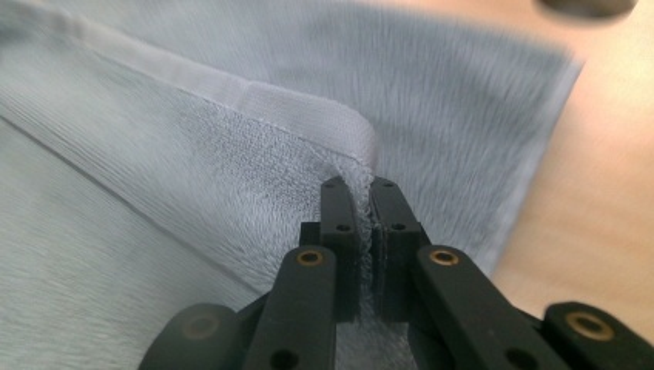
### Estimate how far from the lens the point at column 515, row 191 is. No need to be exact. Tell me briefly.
Somewhere near 0.11 m.

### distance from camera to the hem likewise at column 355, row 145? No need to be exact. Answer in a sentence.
That's 0.12 m.

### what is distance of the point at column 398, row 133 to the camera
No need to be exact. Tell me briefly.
Roughly 0.13 m from the viewpoint.

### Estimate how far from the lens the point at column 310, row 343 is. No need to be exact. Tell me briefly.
Maybe 0.05 m.

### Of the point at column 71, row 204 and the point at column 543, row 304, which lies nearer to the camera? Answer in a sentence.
The point at column 543, row 304 is in front.

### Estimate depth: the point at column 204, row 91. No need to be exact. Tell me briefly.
Looks like 0.17 m.

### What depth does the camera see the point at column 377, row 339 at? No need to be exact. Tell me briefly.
Looks like 0.09 m.

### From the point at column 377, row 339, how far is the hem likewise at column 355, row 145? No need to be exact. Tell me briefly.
Estimated: 0.06 m.

